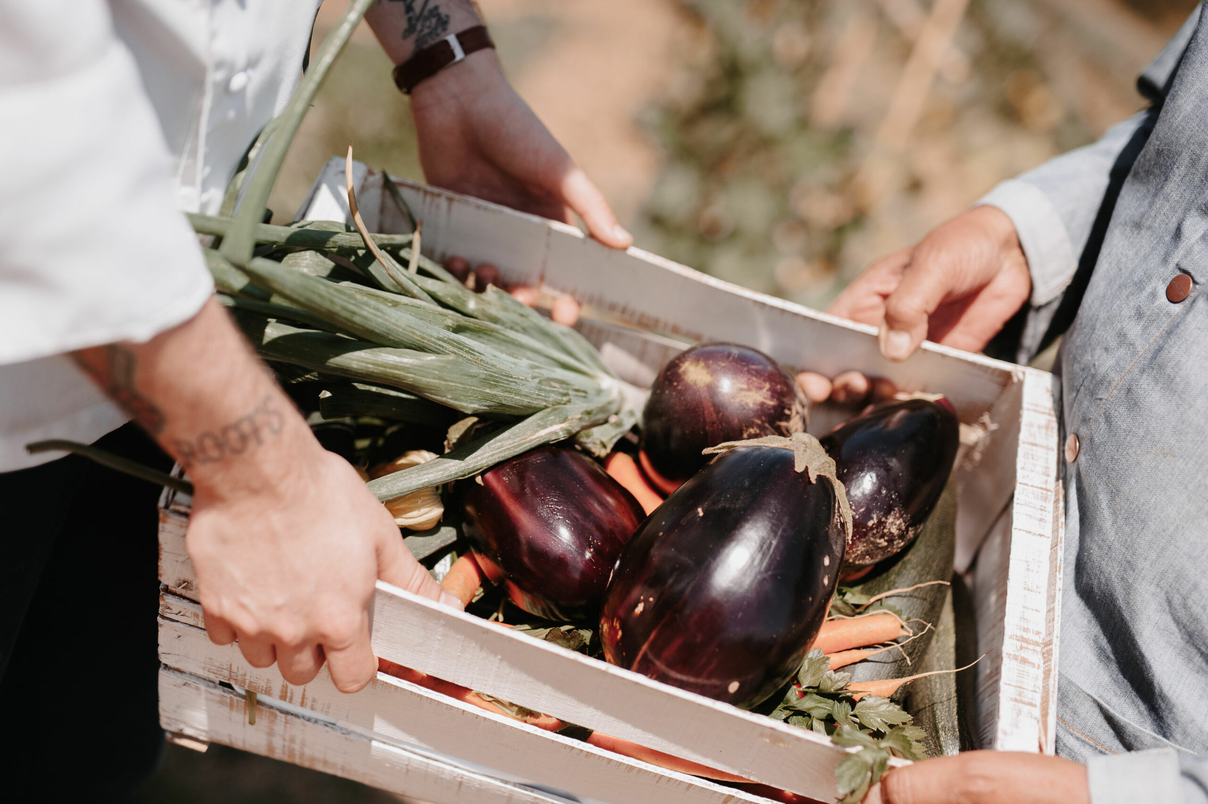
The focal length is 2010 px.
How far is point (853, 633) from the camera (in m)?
1.063
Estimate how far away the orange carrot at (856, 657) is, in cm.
106.0
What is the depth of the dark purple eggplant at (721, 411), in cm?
109.1
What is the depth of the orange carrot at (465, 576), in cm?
107.0
